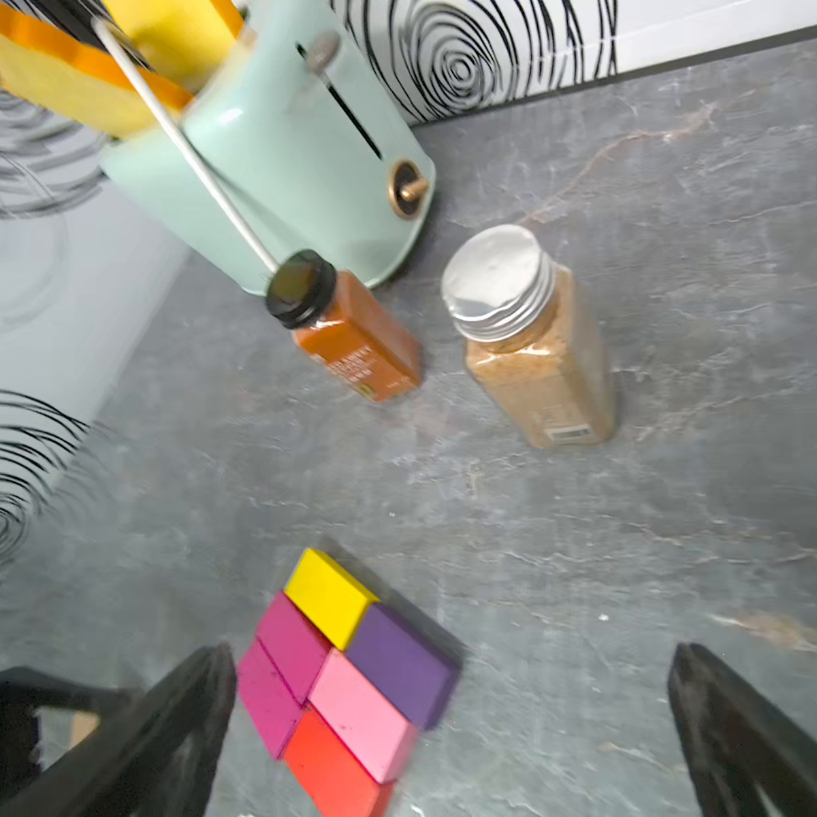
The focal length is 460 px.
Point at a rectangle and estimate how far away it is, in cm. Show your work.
Pixel: (364, 719)
Opposite edges: (319, 675), (404, 763)
Size in the image = √((404 - 319)² + (763 - 675)²) = 122 px
Real size ≈ 6.3 cm
Depth = focal length · real size / size in the image = 460 · 6.3 / 122 = 23.8 cm
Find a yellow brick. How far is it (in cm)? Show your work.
Pixel: (323, 591)
Opposite edges: (309, 619), (347, 572)
Size in the image = √((347 - 309)² + (619 - 572)²) = 60 px
Real size ≈ 3.5 cm
Depth = focal length · real size / size in the image = 460 · 3.5 / 60 = 26.8 cm
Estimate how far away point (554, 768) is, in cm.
19.9
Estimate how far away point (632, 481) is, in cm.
23.1
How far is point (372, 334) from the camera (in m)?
0.28
